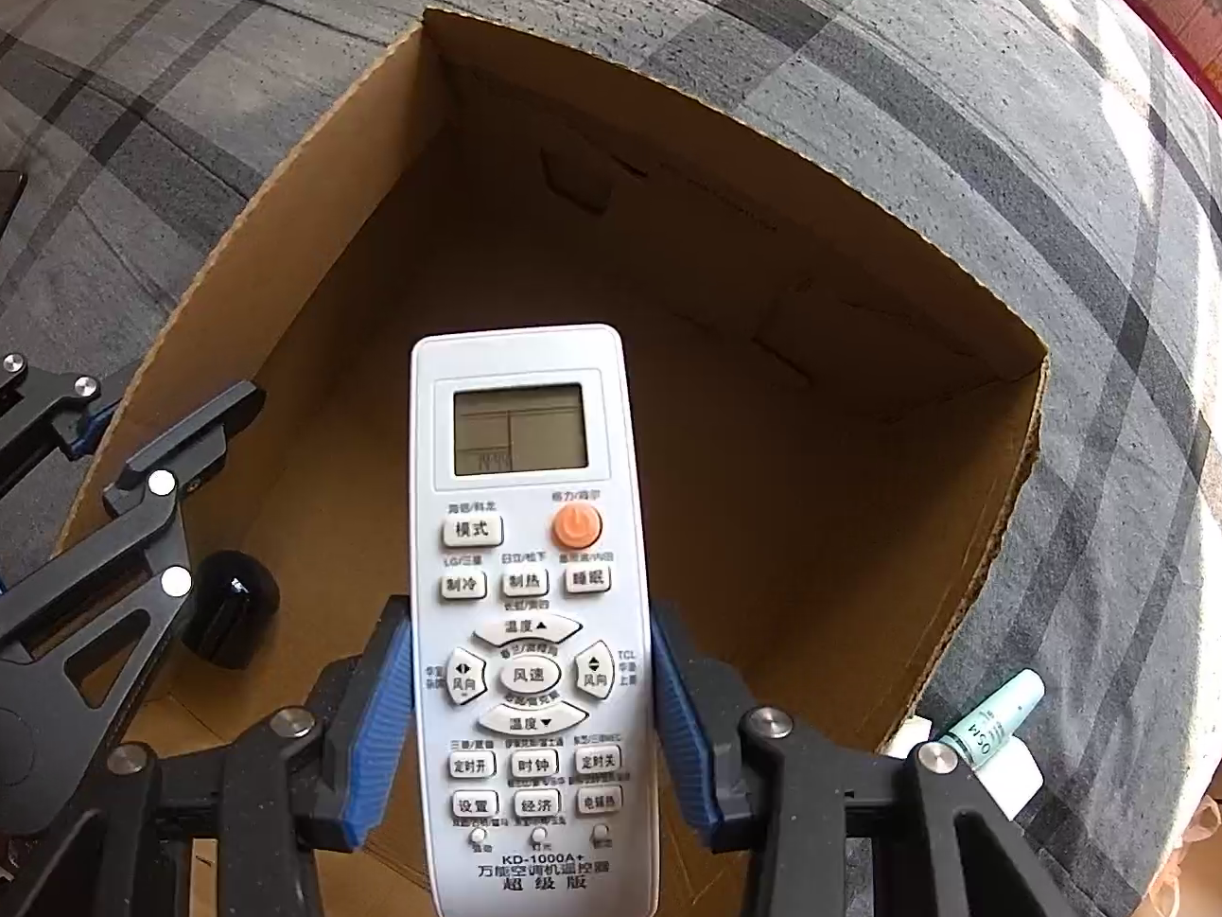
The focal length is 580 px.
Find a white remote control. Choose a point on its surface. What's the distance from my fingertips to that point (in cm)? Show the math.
Where the fingertips would meet: at (538, 621), depth: about 12.9 cm
White remote control: at (531, 596), depth: about 10.9 cm
Forward = object depth - fingertip depth = 10.9 - 12.9 = -2.0 cm
Right of the fingertips: about -0.2 cm
Down from the fingertips: about -1.1 cm
Distance = sqrt(forward^2 + right^2 + down^2) = sqrt((-2.0)^2 + (-0.2)^2 + (-1.1)^2) = 2.3 cm
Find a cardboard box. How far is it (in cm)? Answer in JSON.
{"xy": [835, 399], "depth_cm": 22.0}
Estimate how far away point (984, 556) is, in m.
0.109
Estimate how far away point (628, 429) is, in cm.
11.7
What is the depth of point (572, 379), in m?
0.121
